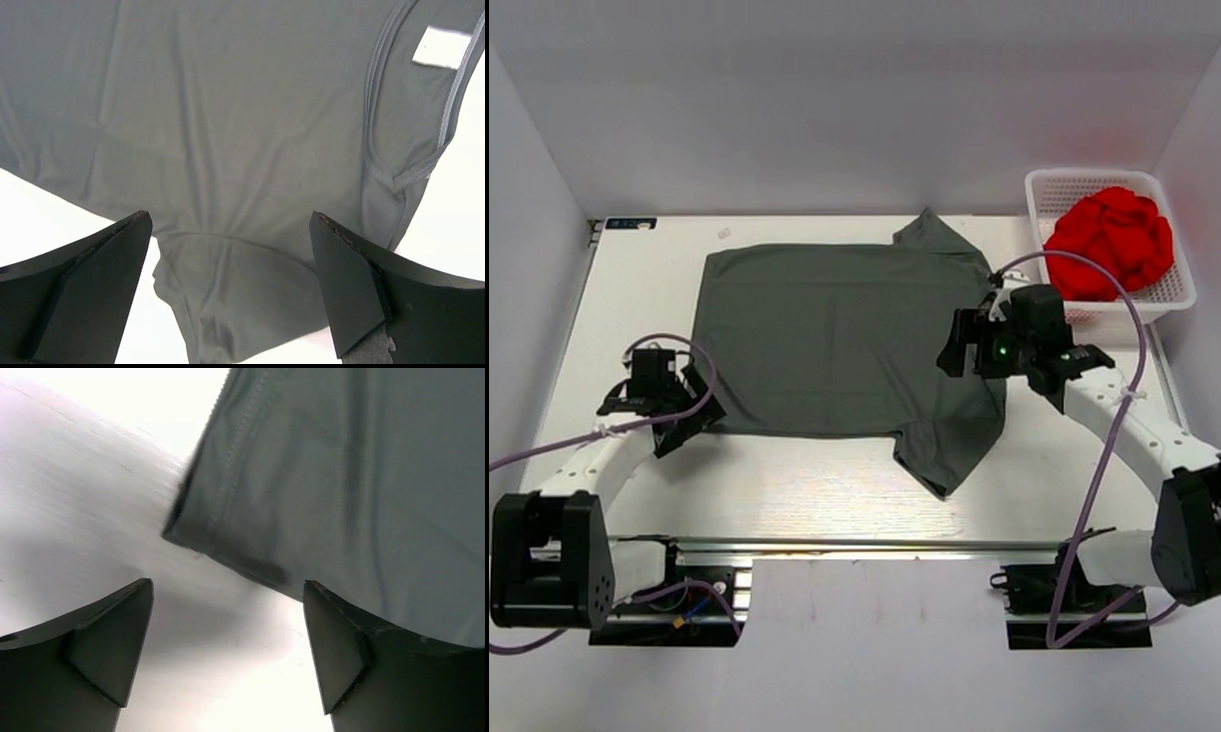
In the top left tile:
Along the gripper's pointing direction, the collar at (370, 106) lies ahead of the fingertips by 11.3 centimeters.
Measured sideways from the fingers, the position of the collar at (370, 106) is 10.7 centimeters right.
